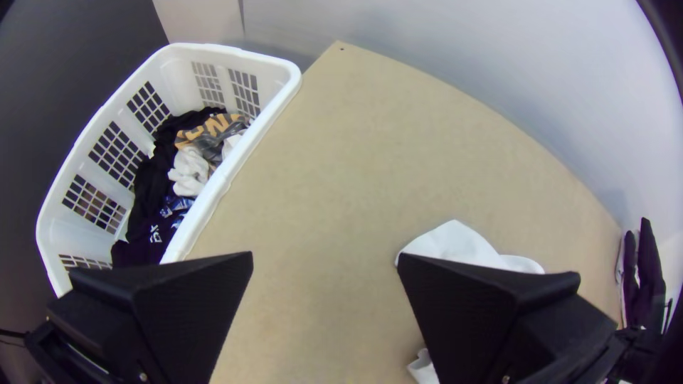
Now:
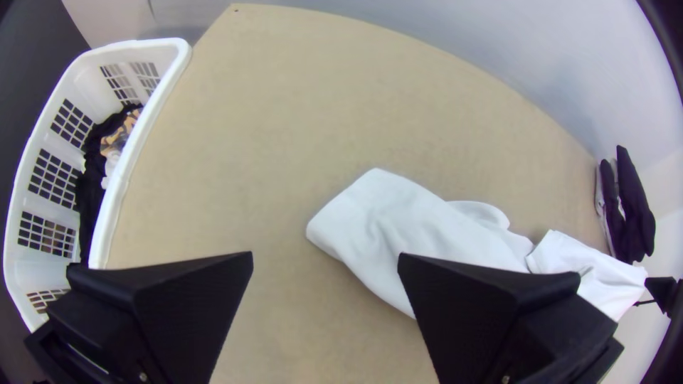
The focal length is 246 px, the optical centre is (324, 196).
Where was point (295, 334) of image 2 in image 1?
[369, 347]
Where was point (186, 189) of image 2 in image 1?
[294, 205]
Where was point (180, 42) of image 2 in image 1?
[292, 66]
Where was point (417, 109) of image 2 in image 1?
[488, 174]
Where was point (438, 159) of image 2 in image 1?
[499, 219]
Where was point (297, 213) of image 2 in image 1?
[391, 246]
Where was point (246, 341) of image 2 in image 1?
[324, 348]
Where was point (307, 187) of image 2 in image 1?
[402, 225]
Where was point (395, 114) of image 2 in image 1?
[472, 176]
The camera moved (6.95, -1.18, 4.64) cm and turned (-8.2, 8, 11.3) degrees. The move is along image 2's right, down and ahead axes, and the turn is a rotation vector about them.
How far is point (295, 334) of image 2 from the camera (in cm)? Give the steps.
Same point in image 1: (369, 347)
Lens distortion: too large to triangulate
Depth ≈ 20.3 cm
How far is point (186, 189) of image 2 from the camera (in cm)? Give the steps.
Same point in image 1: (294, 205)
Lens distortion: too large to triangulate
Depth ≈ 22.8 cm
